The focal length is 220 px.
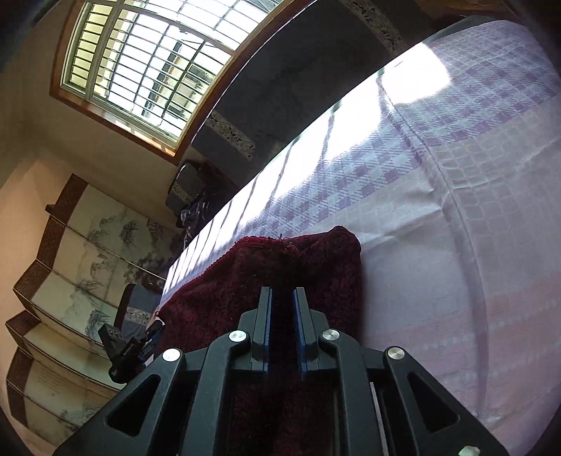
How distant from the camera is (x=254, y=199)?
14.89 inches

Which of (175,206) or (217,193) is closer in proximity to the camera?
(217,193)

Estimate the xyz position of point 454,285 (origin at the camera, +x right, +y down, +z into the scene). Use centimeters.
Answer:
(9.2, 2.4, 8.4)

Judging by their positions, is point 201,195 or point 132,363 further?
point 201,195

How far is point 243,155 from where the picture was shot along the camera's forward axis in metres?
1.239

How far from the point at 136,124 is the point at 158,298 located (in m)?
1.498

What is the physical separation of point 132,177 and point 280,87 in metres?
1.564

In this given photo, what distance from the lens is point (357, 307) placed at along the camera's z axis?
0.123 meters

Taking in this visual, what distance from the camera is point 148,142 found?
140.4cm

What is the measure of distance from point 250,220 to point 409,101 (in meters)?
0.286

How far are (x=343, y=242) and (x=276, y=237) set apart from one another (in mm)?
127

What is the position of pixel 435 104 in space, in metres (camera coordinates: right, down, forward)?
(0.145, -0.125, 0.132)

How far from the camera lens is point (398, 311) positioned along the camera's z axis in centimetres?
10.6

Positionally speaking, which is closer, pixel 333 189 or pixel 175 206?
pixel 333 189

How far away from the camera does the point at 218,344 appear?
0.073m

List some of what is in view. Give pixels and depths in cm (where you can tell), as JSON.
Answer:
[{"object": "fuzzy red garment", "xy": [322, 267], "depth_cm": 14.2}, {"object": "painted folding screen", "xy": [77, 267]}]

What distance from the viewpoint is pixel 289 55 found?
2.378 feet

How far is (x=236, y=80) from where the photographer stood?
2.923 ft
